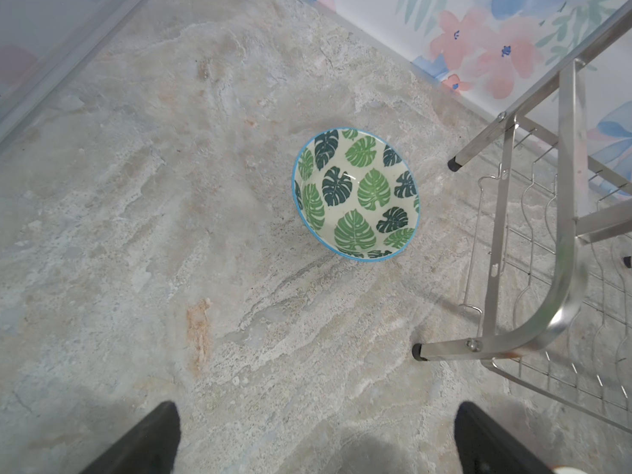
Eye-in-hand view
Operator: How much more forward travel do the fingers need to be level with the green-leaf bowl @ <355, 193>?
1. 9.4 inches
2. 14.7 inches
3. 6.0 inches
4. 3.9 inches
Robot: 1
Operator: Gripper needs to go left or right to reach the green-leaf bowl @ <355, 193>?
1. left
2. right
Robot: 2
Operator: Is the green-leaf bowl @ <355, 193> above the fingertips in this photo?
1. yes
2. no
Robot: 1
